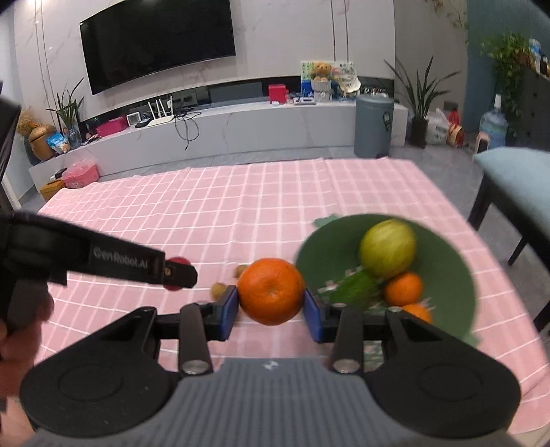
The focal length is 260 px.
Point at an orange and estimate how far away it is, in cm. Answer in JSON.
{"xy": [270, 287], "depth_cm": 13.3}
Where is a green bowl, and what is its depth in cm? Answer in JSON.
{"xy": [329, 252], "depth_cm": 29.9}
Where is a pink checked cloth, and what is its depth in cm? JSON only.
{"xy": [222, 218], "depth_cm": 45.7}
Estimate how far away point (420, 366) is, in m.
0.050
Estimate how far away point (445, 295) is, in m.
0.240
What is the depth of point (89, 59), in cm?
129.2
